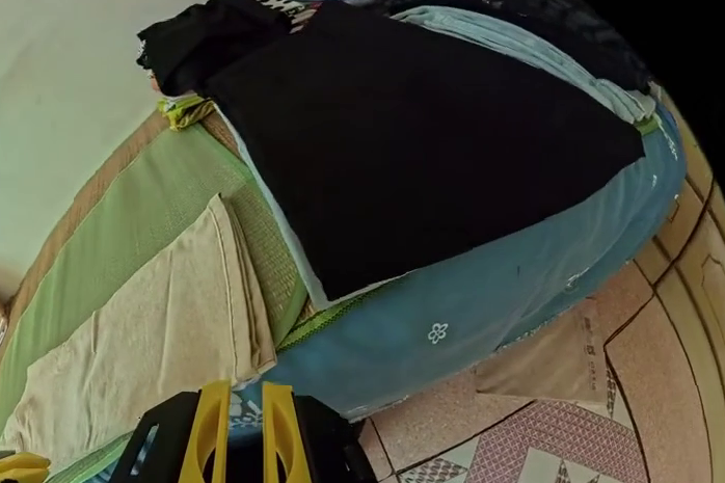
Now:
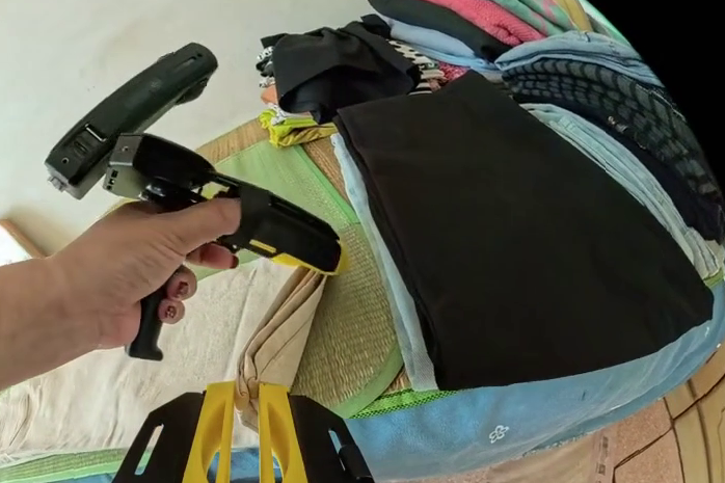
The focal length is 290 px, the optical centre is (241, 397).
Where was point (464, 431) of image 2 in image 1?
[396, 338]
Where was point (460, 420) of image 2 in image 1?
[386, 327]
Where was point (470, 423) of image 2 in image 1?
[398, 328]
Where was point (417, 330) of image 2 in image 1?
[302, 256]
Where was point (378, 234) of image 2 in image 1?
[261, 180]
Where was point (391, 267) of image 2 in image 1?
[276, 207]
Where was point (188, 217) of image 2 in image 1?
moved
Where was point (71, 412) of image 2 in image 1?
[56, 432]
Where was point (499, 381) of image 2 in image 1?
[388, 274]
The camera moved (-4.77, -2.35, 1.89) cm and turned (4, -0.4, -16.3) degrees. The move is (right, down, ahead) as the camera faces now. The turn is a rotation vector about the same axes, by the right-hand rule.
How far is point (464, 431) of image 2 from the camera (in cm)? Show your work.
Same point in image 1: (396, 338)
Lens distortion: too large to triangulate
Depth ≈ 19.5 cm
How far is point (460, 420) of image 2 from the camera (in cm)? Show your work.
Same point in image 1: (386, 327)
Lens distortion: too large to triangulate
Depth ≈ 18.9 cm
